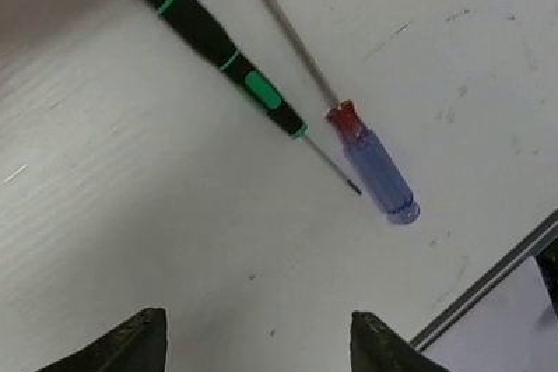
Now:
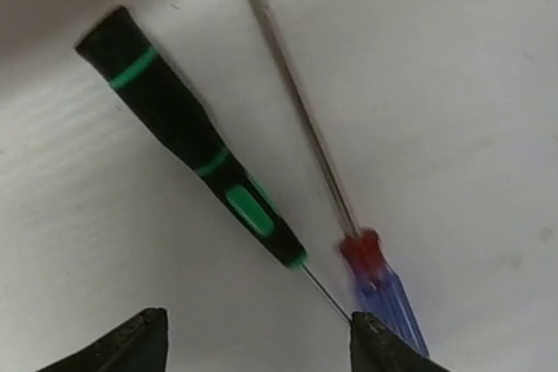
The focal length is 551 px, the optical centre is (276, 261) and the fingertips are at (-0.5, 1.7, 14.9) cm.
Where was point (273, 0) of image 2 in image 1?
out of view
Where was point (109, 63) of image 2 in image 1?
out of view
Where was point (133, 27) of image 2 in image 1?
out of view
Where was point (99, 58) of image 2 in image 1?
out of view
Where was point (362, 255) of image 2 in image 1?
[345, 119]
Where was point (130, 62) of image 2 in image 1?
out of view
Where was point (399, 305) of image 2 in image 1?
[378, 154]
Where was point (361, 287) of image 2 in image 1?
[348, 143]
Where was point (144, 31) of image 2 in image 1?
out of view
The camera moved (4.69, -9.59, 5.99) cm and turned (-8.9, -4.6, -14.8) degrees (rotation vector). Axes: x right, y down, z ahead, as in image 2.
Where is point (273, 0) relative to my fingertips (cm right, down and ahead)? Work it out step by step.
Same point in image 1: out of view, so can't triangulate
Depth by eye ~ 15.8 cm
Right of the camera = (x - centre x) * depth / focal length = (273 - 276) * 15.8 / 551 = -0.1 cm
Down from the camera = (y - centre y) * depth / focal length = (0 - 261) * 15.8 / 551 = -7.5 cm
From the fingertips = (right, down, depth) - fingertips = (-0.1, -7.5, 15.8) - (-0.5, 1.7, 14.9) = (0.4, -9.2, 0.9) cm
Between the fingers? no
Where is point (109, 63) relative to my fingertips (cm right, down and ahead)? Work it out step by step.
Same point in image 1: out of view, so can't triangulate
Depth by eye ~ 14.7 cm
Right of the camera = (x - centre x) * depth / focal length = (109 - 276) * 14.7 / 551 = -4.5 cm
Down from the camera = (y - centre y) * depth / focal length = (63 - 261) * 14.7 / 551 = -5.3 cm
From the fingertips = (right, down, depth) - fingertips = (-4.5, -5.3, 14.7) - (-0.5, 1.7, 14.9) = (-4.0, -7.0, -0.2) cm
Between the fingers? no
